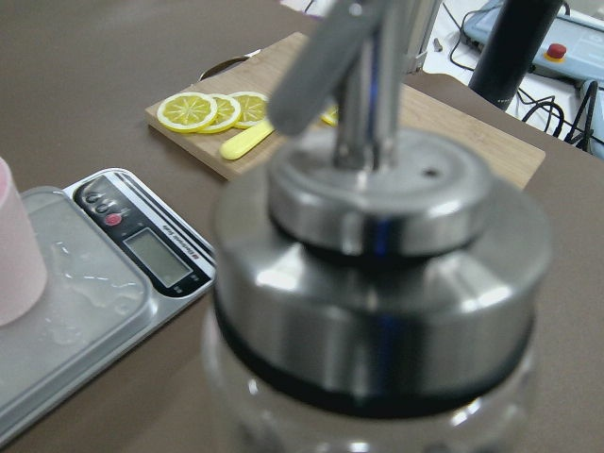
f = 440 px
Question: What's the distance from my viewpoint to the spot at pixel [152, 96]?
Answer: Looking through the camera, the spot at pixel [152, 96] is about 18.4 in away.

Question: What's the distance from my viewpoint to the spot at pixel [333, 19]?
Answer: Looking through the camera, the spot at pixel [333, 19] is about 5.9 in away.

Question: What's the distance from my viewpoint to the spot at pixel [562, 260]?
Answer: Looking through the camera, the spot at pixel [562, 260] is about 14.5 in away.

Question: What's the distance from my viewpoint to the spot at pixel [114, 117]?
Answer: Looking through the camera, the spot at pixel [114, 117] is about 17.3 in away.

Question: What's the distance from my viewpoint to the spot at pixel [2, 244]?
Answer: Looking through the camera, the spot at pixel [2, 244] is about 8.3 in away.

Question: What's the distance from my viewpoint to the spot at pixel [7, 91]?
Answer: Looking through the camera, the spot at pixel [7, 91] is about 17.8 in away.

